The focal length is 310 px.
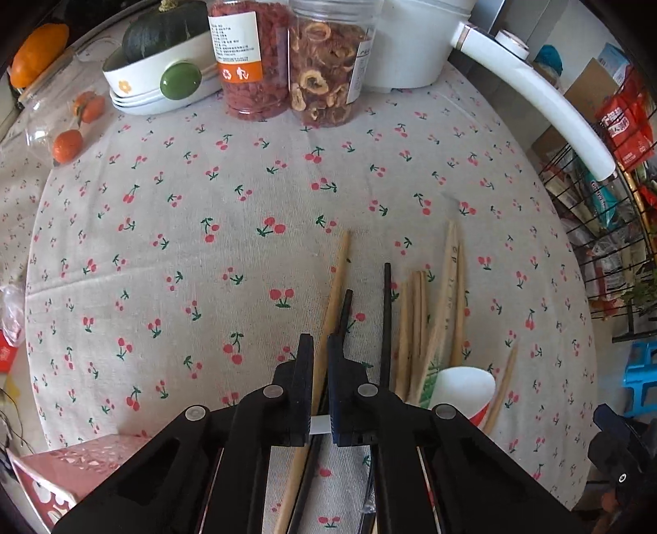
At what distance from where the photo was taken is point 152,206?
0.500 feet

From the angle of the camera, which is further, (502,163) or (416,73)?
(502,163)

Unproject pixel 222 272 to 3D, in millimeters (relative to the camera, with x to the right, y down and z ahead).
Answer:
(-60, -3, 146)

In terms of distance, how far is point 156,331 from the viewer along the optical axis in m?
0.13

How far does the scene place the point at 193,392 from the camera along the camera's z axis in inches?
4.97

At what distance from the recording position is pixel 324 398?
132 mm

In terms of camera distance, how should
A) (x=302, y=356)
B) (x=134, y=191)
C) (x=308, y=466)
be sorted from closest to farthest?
(x=302, y=356), (x=308, y=466), (x=134, y=191)

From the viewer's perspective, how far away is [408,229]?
0.16 m

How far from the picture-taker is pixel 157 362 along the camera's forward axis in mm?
128

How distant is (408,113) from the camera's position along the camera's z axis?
0.20 metres

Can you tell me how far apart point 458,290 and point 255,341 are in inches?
5.33

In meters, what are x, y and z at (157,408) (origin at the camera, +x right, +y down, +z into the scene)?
(-0.105, 0.084, 0.120)

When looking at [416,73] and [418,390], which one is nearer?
[418,390]

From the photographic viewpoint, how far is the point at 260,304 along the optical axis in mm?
144

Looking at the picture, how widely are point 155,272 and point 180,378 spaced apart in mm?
71

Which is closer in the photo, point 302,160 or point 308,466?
point 308,466

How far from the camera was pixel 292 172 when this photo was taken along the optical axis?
168mm

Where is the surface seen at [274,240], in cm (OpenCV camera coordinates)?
(-2.9, -2.3, 15.4)

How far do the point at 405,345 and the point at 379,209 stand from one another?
3.60 inches

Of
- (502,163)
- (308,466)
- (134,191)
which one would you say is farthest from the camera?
(502,163)

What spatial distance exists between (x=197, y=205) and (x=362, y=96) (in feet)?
0.60

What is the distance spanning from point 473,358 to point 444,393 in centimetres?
3.9

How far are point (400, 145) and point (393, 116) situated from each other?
40 millimetres
